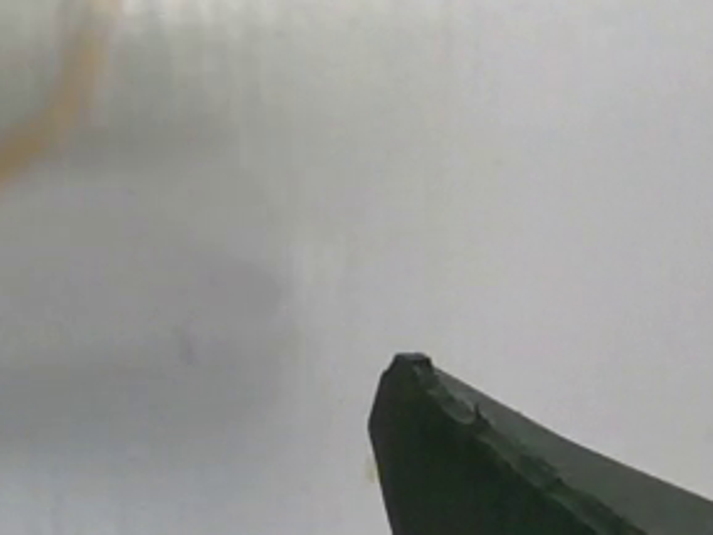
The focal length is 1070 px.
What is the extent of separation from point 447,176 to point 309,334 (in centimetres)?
3.4

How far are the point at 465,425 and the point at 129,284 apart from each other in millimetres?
64

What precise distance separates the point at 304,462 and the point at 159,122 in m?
0.065

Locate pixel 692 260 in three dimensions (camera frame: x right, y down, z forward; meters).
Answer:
(0.055, -0.002, 0.202)

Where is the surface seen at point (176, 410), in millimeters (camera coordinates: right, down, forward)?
(-30, 23, 172)

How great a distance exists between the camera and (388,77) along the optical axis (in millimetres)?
170

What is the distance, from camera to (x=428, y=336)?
18.6cm

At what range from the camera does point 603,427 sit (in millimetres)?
205

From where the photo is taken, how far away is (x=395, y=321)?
18.3 centimetres

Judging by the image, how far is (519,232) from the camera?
187 mm

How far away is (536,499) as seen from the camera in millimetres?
102

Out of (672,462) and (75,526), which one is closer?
(75,526)

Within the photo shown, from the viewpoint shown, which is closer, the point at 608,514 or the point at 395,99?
the point at 608,514

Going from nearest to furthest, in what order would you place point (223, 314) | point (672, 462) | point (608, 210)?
point (223, 314) < point (608, 210) < point (672, 462)

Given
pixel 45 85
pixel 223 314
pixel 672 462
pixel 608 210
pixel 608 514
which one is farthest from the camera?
pixel 672 462

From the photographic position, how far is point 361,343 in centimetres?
18.1

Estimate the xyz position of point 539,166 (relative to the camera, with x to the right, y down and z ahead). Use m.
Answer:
(0.028, -0.017, 0.185)

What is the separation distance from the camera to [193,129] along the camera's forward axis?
0.523ft

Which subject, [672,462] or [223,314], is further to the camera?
[672,462]

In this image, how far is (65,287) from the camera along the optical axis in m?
0.158

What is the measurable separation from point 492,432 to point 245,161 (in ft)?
0.215

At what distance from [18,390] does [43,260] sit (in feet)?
0.072

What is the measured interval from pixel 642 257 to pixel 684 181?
0.014m
